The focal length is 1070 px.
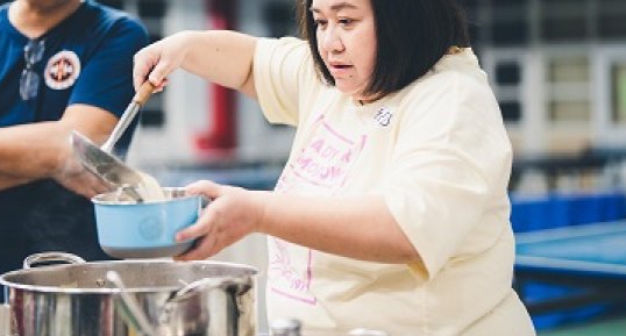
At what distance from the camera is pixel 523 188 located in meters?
11.9

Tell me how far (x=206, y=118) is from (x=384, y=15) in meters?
14.4

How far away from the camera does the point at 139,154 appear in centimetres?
1461

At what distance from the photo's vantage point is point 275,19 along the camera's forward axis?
16468mm

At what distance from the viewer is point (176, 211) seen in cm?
139

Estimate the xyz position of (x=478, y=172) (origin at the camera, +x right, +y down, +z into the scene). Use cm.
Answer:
(23, 1, 148)

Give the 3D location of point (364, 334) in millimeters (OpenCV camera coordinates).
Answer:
(61, 197, 1275)

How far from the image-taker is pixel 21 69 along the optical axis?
2.39 metres

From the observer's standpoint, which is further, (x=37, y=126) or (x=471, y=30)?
(x=37, y=126)

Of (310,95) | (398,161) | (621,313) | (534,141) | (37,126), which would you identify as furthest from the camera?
(534,141)

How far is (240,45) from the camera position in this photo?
2.00m

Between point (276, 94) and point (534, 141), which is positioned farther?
point (534, 141)

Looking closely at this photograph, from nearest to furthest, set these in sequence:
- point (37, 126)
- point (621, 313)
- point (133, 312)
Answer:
1. point (133, 312)
2. point (37, 126)
3. point (621, 313)

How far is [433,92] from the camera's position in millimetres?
1559

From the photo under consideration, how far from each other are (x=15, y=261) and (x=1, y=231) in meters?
0.07

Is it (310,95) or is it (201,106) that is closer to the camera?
(310,95)

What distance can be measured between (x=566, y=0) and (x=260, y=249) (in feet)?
32.0

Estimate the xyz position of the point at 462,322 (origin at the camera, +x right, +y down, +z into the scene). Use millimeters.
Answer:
(218, 226, 1573)

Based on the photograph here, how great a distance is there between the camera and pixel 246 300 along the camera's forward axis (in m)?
1.45

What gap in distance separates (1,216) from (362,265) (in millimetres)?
1069

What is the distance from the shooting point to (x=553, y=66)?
13.9 m

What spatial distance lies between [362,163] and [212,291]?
0.36 metres

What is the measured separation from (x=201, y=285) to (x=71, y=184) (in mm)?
1020
